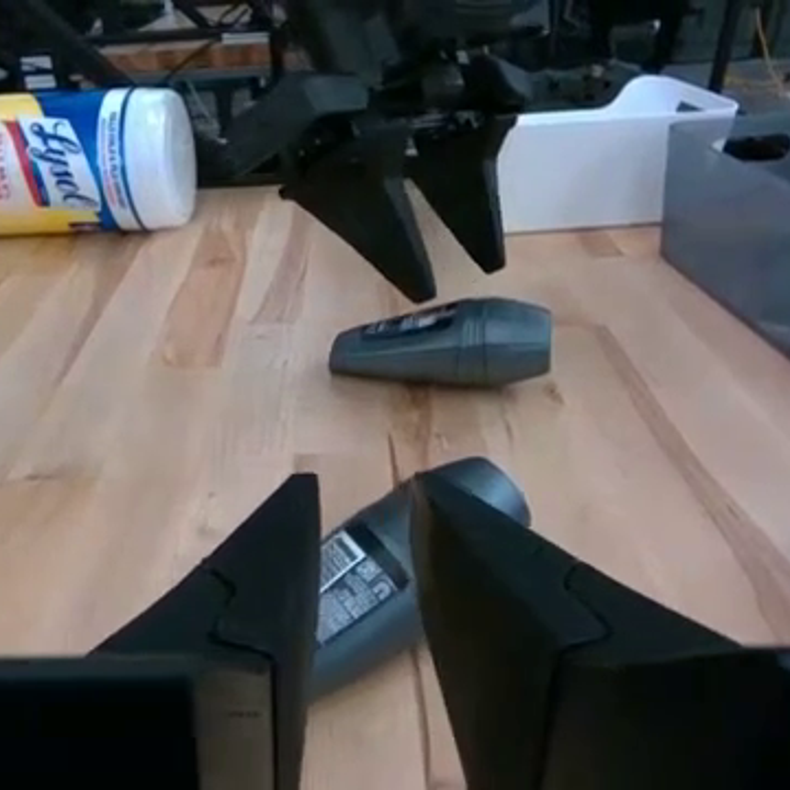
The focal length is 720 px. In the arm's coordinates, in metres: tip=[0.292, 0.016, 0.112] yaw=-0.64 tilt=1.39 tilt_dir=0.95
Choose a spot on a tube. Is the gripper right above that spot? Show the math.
Tube: at (369, 576)
Going straight down, the gripper lands: below the image
Offset right in the image ~ -0.001 m
Offset up in the image ~ 0.075 m
Image right, in the arm's axes = (cos(yaw), sin(yaw)) = (cos(-0.64), sin(-0.64)) = (0.802, -0.597)
Image up, in the arm's axes = (-sin(yaw), cos(yaw)) = (0.597, 0.802)
Move = offset right * image right + offset up * image up = -0.001 * (0.802, -0.597) + 0.075 * (0.597, 0.802) = (0.044, 0.061) m
New position = tip + move = (0.292, 0.016) + (0.044, 0.061) = (0.336, 0.077) m
Length of the move = sqrt(0.044**2 + 0.061**2) = 0.075 m
Lined up (within 0.02 m)? 0.075 >= 0.02, so no
